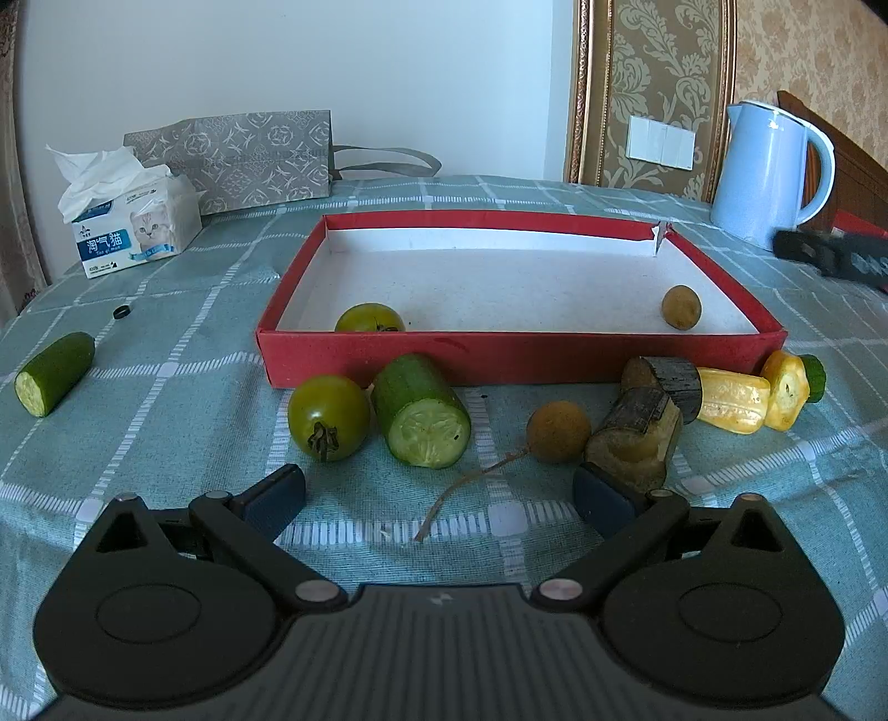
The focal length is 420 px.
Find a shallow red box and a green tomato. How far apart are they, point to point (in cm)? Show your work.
Shallow red box: pixel (522, 355), depth ≈ 19.1 cm
Green tomato: pixel (371, 319), depth ≈ 19.5 cm
Offset in the image plane ≈ 7.3 cm
Depth offset = 19.5 - 19.1 = 0.4 cm
Total distance = √(offset in the image plane² + depth offset²) = √(7.3² + 0.4²) = 7.3 cm
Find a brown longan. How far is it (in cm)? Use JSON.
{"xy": [681, 306], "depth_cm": 25.1}
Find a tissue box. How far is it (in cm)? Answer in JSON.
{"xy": [131, 227], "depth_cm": 31.6}
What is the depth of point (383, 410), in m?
0.16
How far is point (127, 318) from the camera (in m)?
0.26
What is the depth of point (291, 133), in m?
0.43
